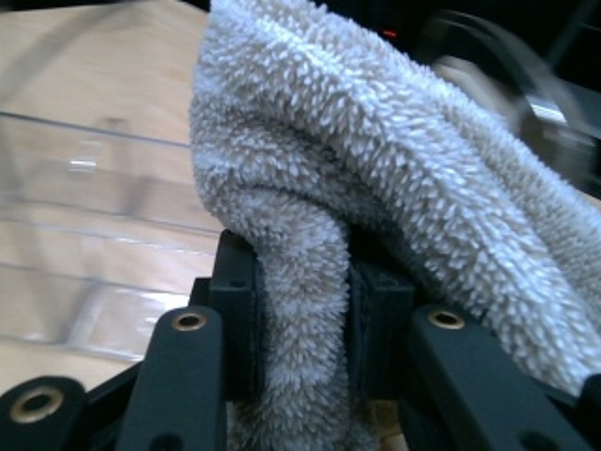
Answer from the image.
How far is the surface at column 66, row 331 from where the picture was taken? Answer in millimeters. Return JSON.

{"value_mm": 188}

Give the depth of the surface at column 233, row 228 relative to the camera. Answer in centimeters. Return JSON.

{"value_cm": 8.5}

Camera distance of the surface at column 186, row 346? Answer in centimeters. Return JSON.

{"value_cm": 6.1}

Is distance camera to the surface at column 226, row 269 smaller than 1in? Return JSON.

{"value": false}

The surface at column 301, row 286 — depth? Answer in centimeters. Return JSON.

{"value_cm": 8.0}

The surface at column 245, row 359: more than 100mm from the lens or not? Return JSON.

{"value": false}

